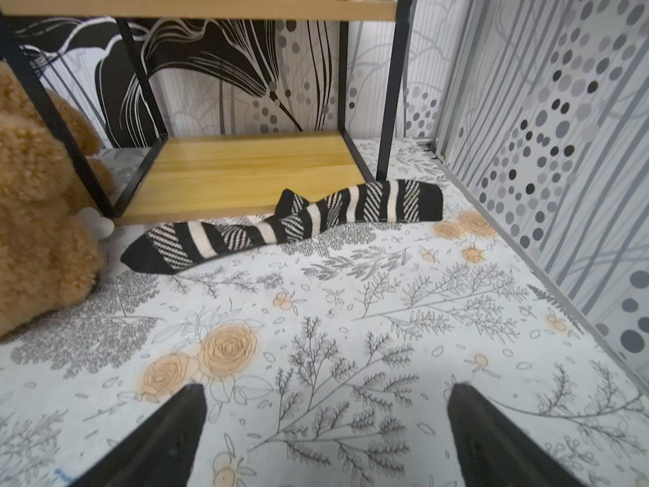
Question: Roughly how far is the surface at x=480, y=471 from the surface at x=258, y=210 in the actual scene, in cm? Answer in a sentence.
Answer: The surface at x=480, y=471 and the surface at x=258, y=210 sit about 27.8 centimetres from each other.

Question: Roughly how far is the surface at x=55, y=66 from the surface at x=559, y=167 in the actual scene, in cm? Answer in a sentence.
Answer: The surface at x=55, y=66 and the surface at x=559, y=167 sit about 65.8 centimetres from each other.

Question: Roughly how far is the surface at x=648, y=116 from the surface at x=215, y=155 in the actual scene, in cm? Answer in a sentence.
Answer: The surface at x=648, y=116 and the surface at x=215, y=155 sit about 46.5 centimetres from each other.

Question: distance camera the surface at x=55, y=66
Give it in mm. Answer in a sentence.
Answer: The camera is separated from the surface at x=55, y=66 by 377 millimetres.

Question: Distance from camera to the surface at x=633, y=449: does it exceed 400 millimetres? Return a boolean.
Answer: false

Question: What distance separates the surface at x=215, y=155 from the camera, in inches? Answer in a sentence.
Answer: The depth of the surface at x=215, y=155 is 15.5 inches.

